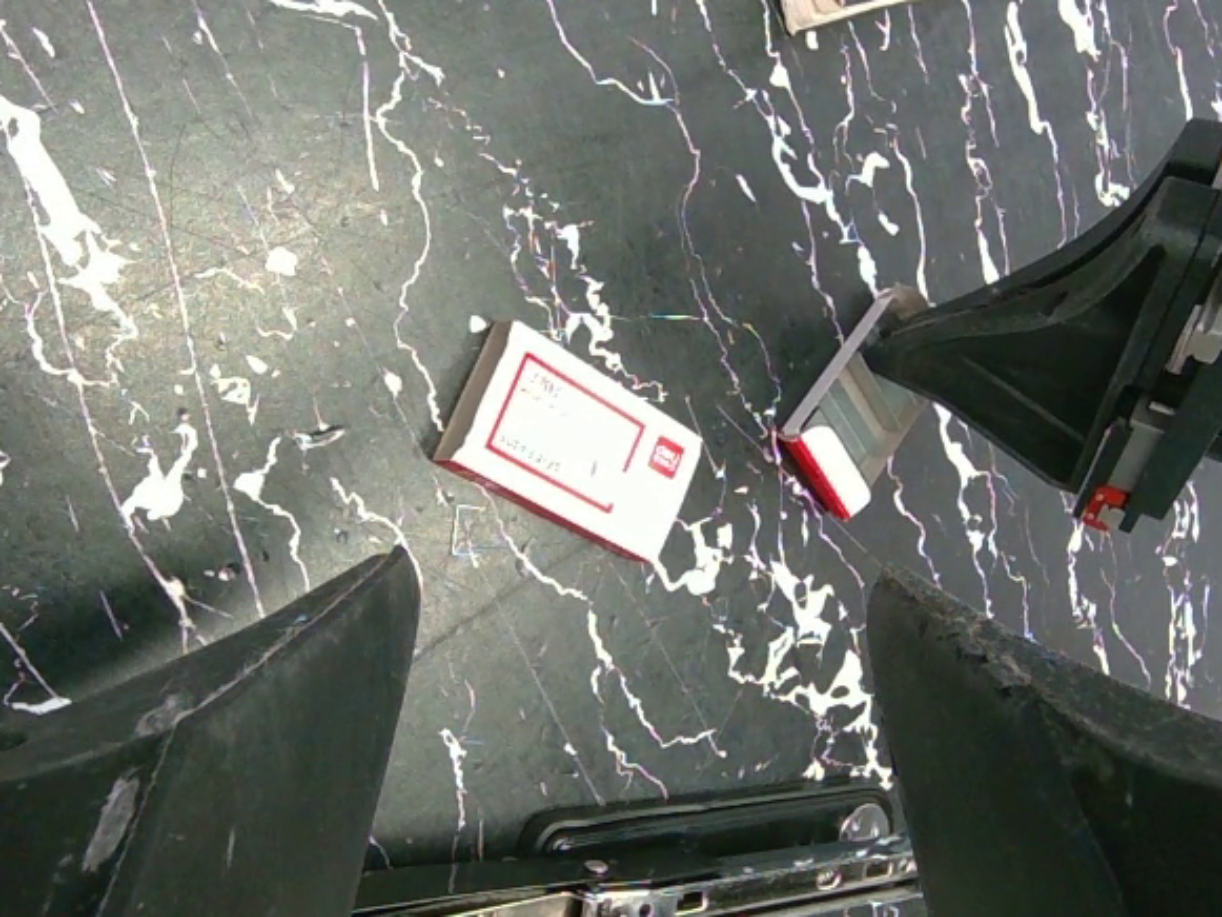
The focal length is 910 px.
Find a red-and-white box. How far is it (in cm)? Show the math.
Position in the image: (568, 438)
Endpoints: (538, 514), (607, 377)
Size in the image = √((607 − 538)² + (514 − 377)²) = 153 px
Real size ≈ 4.0 cm
Depth = focal length × real size / size in the image = 910 × 4.0 / 153 = 23.8 cm
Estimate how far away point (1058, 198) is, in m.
0.39
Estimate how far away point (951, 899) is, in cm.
10.6
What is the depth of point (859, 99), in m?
0.31
